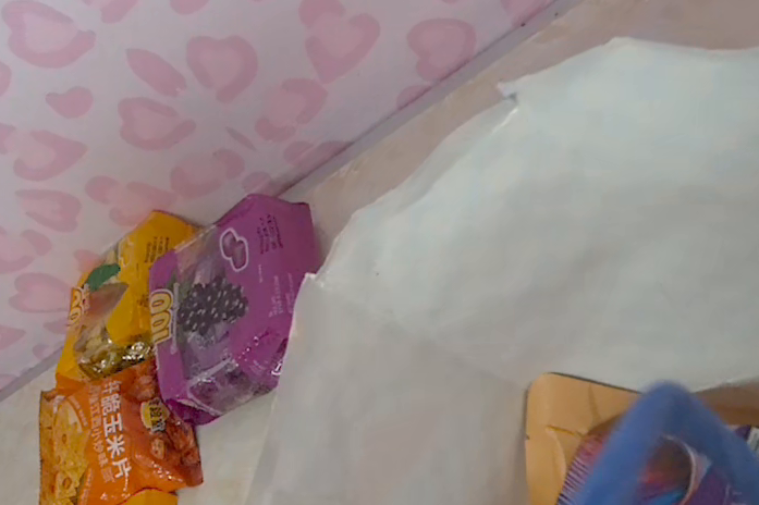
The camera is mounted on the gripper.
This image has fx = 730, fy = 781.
- Sorting the purple grape packet at 227,285 and the orange chip packet at 118,448 by pixel row counted from the top, smallest first, which ends up first in the list: the purple grape packet at 227,285 or the orange chip packet at 118,448?
A: the orange chip packet
B: the purple grape packet
- B
- To reach the purple grape packet at 227,285 from the image centre, should the gripper move away from or towards the image's right edge?
A: towards
B: away from
- B
- Should a person facing the camera turn right to look at the purple grape packet at 227,285?
A: yes
B: no
- A
- If a crop mistakenly cut the orange chip packet at 118,448 out of the photo, which half was kept, right or left?
A: left
B: right
- B
